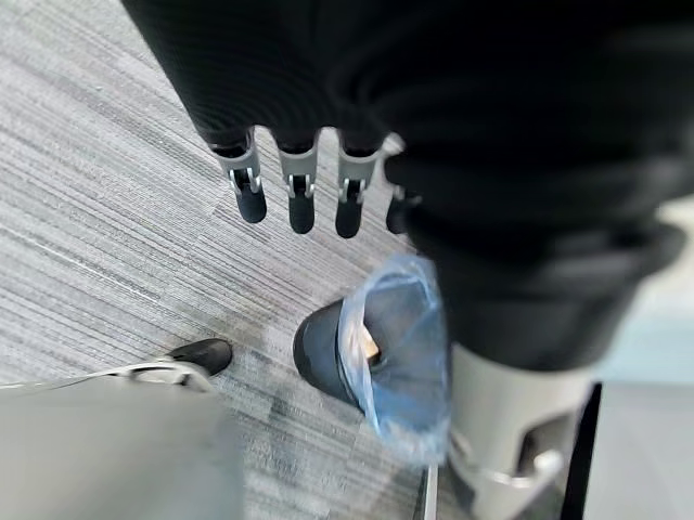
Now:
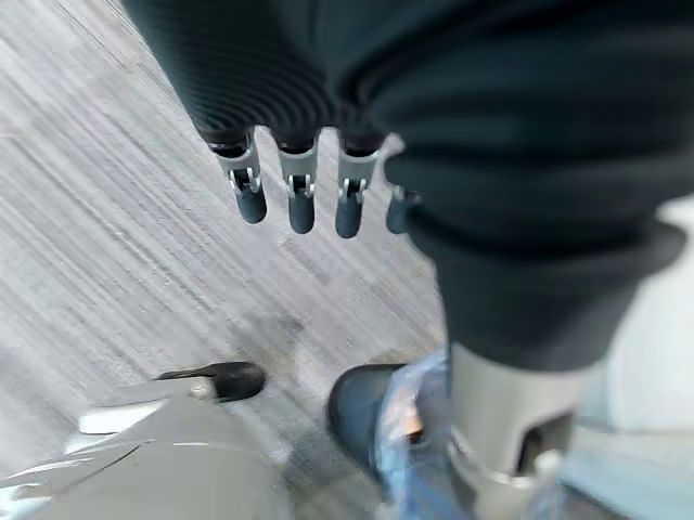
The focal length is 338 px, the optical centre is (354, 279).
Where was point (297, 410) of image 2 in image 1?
[271, 362]
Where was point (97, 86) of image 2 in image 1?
out of view
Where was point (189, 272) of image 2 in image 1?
[121, 261]
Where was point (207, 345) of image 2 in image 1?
[164, 326]
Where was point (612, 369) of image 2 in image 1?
hidden
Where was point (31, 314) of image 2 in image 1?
out of view
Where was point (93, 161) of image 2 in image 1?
out of view
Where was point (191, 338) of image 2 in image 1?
[145, 324]
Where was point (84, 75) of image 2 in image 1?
out of view
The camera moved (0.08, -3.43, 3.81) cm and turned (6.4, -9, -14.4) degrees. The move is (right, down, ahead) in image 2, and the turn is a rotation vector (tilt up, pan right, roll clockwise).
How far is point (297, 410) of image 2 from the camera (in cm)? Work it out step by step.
Match in image 1: (271, 362)
Lens distortion: small
Without the rotation = (271, 362) rotated by (-6.4, 9, 14.4) degrees = (301, 383)
Parallax in y = 383 − 410 = -27 px
Pixels from centre = 383 − 279 = 104 px
Depth = (focal length × move down − pixels from centre × move ahead) / parallax = (338 × (-3.43) − 104 × 3.81) / (-27) = (-1159.34 − 396.24) / (-27) = -1555.58 / (-27) = 57.6 cm
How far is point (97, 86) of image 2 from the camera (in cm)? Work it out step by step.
Match in image 1: out of view, so can't triangulate
Depth by eye ≈ 55.6 cm
